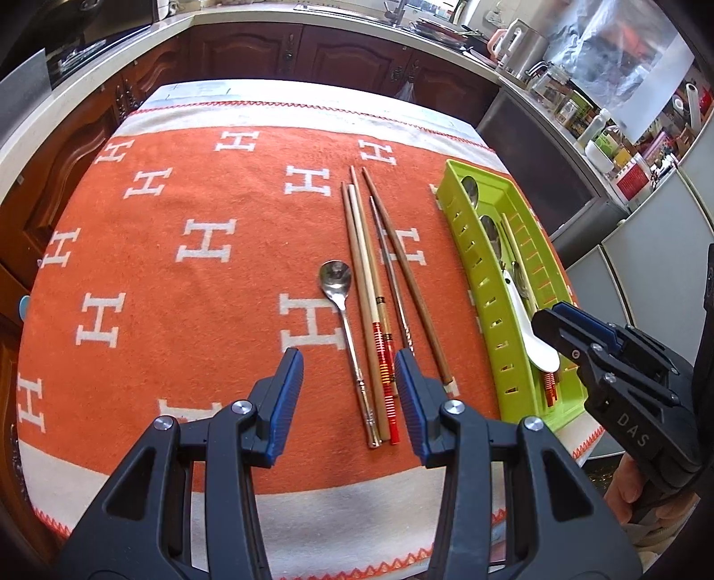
<question>Find which of the spot at pixel [528, 131] and the spot at pixel [204, 273] lies farther from the camera.</question>
<answer>spot at pixel [528, 131]</answer>
<question>camera to the spot at pixel [391, 408] distance pls
(in inches)</question>
<answer>6.8</answer>
<question>From the camera, how far is the spot at pixel [180, 260] (inches)?</question>
<answer>7.4</answer>
